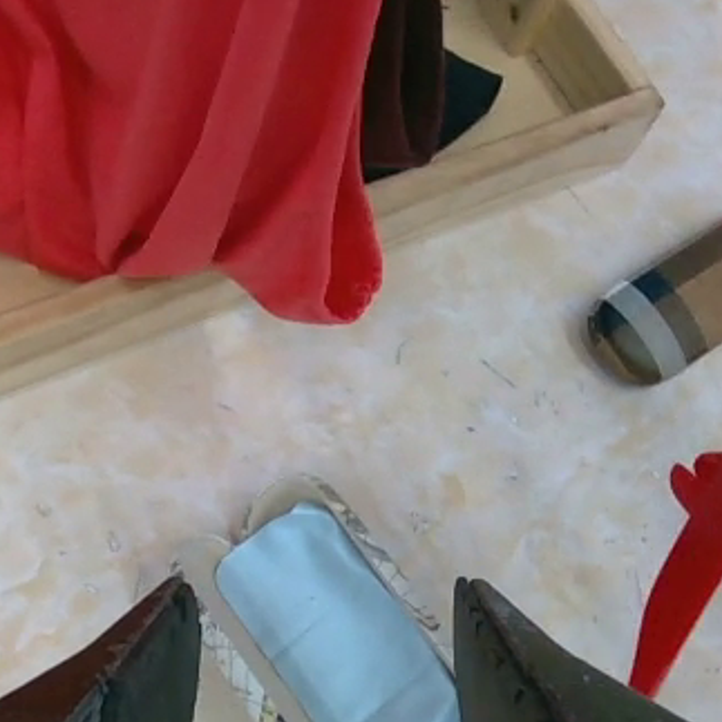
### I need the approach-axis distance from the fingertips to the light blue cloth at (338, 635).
Approximately 13 centimetres.

